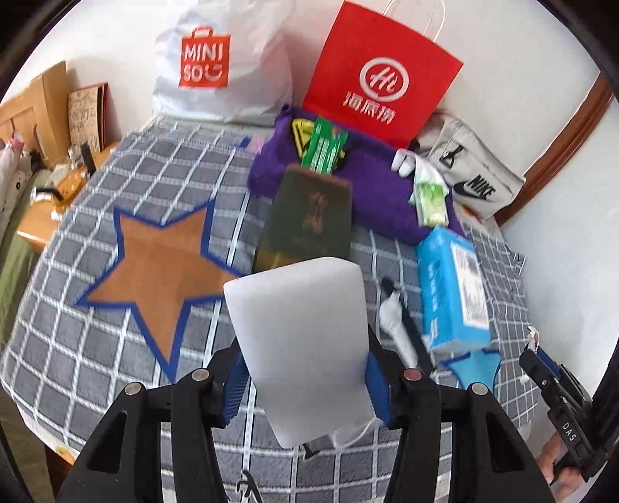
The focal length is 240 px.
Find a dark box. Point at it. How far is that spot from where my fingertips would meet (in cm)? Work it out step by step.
Where the fingertips would meet: at (305, 330), depth ≈ 13.1 cm
Dark box: at (309, 216), depth ≈ 21.1 cm
Ahead = object depth − fingertip depth = 21.1 − 13.1 = 8.0 cm
Right of the fingertips ≈ 0.4 cm
Down from the fingertips ≈ -8.2 cm
Total distance = √(ahead² + right² + down²) = √(8.0² + 0.4² + (-8.2)²) = 11.5 cm
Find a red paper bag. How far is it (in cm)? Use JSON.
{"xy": [383, 85], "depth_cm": 30.2}
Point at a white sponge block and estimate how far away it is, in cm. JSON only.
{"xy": [297, 328], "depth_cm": 8.0}
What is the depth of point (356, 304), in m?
0.09
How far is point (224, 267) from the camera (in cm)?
22.8
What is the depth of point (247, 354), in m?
0.08
